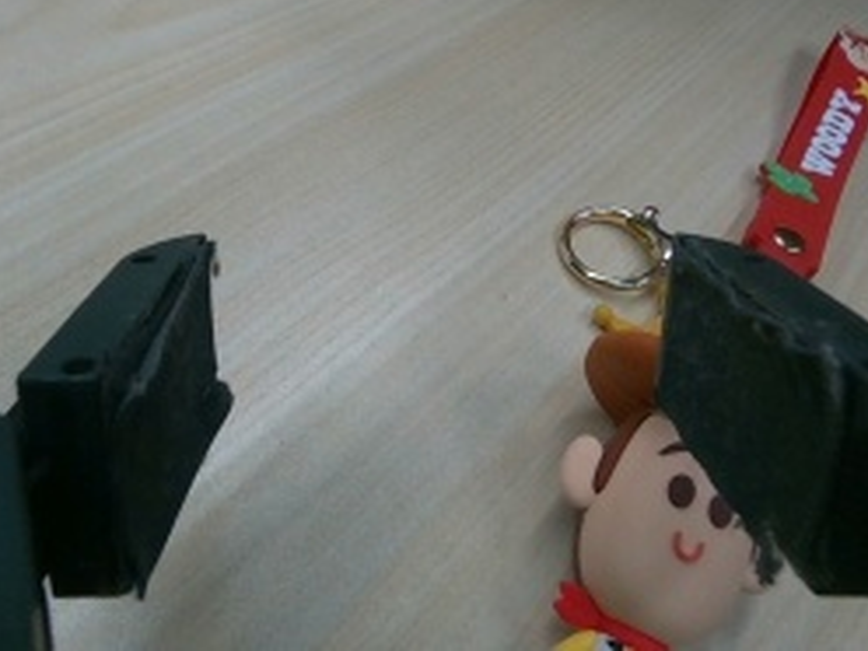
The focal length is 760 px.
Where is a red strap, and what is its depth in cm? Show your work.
Pixel: (803, 180)
Endpoints: (788, 136), (852, 163)
Span in pixels = sqrt((852 - 788)^2 + (163 - 136)^2) = 69 px
Physical span ≈ 1.7 cm
Depth = focal length * physical span / span in pixels = 760 * 1.7 / 69 = 18.7 cm
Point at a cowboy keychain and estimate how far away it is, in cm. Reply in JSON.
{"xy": [670, 558], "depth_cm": 10.6}
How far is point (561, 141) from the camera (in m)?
0.19
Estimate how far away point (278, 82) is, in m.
0.18
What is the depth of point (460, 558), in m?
0.12
